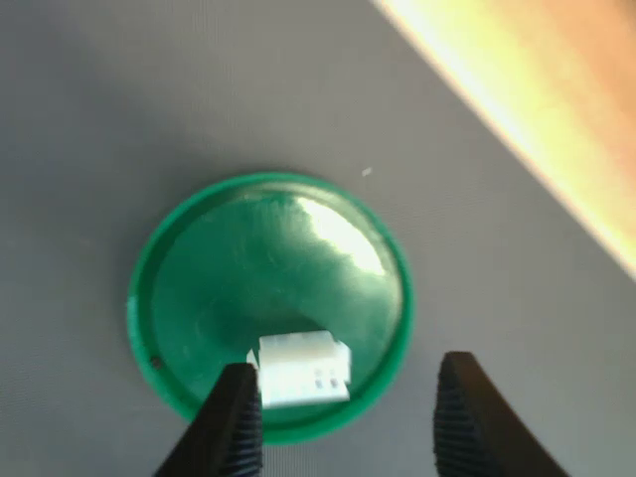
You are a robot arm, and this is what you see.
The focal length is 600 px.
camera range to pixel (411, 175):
7 inches.
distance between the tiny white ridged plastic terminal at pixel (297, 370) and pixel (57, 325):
3 inches.
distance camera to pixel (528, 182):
7 inches.
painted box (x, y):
Not visible.
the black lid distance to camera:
No black lid in this image.
